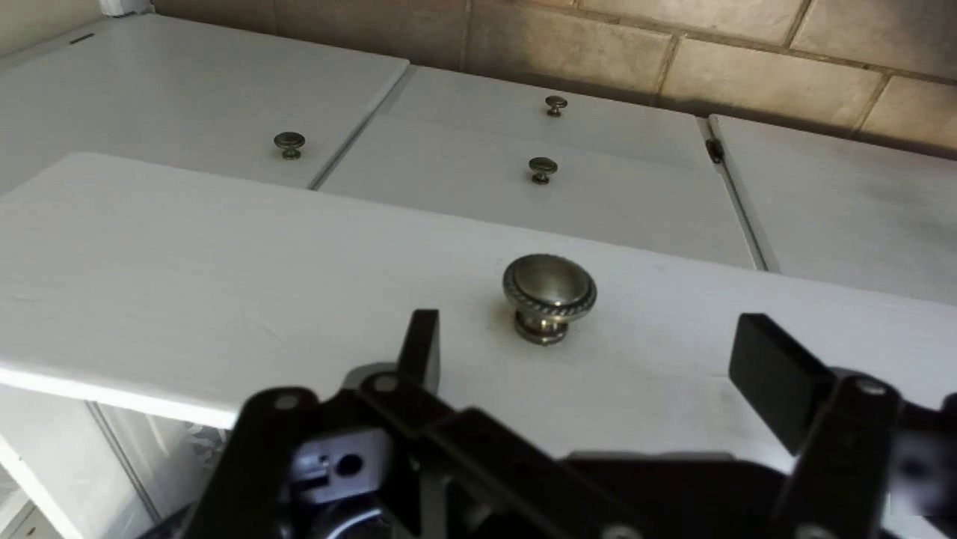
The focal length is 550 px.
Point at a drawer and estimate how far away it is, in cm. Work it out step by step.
Pixel: (423, 165)
Opposite edges: (348, 153), (737, 220)
Span in pixels = sqrt((737 - 348)**2 + (220 - 153)**2) = 395 px
Physical span ~ 40.3 cm
Distance from the camera = focal length * physical span / span in pixels = 550 * 40.3 / 395 = 56.1 cm
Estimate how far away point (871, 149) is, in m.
0.782
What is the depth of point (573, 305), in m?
0.172
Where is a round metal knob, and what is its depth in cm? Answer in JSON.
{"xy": [543, 165], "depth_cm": 56.3}
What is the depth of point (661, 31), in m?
0.786
